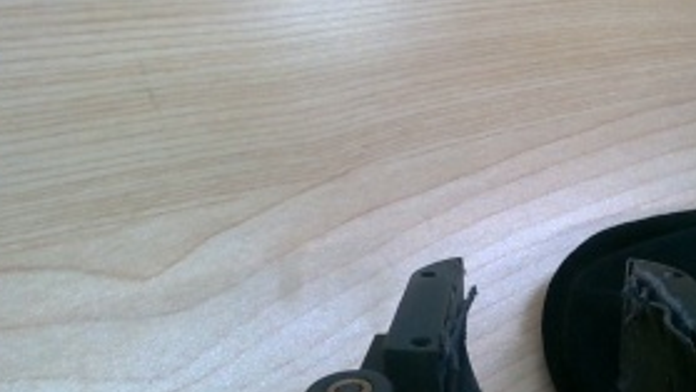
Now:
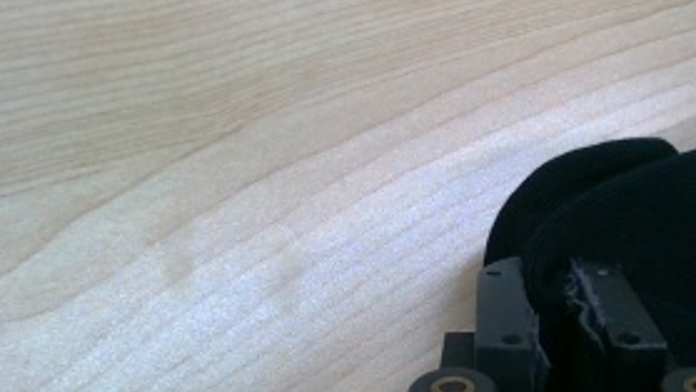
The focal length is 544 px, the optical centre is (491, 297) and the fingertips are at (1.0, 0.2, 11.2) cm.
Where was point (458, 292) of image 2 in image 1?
[524, 324]
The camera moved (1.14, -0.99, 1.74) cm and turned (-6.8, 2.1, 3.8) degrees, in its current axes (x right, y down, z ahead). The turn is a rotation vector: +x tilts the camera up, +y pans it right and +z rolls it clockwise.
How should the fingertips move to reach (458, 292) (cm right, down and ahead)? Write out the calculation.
In image 1: (524, 324)
Lens distortion: small
Corrected for the turn = (524, 324) rotated by (6.8, -2.1, -3.8) degrees = (504, 258)
Shift in x = 504 − 458 = 46 px
Pixels from centre = 504 − 491 = 13 px
Depth = (focal length × move right − pixels from centre × move ahead) / shift = (544 × 1.14 − 13 × 1.74) / 46 = (620.16 − 22.62) / 46 = 597.54 / 46 = 13.0 cm
Right of the camera = (x − centre x) × depth / focal length = (458 − 491) × 13.0 / 544 = -0.8 cm
Down from the camera = (y − centre y) × depth / focal length = (292 − 297) × 13.0 / 544 = -0.1 cm
Offset = (right, down, depth) − fingertips = (-0.8, -0.1, 13.0) − (1.0, 0.2, 11.2) = (-1.8, -0.3, 1.8) cm
Between the fingers? no
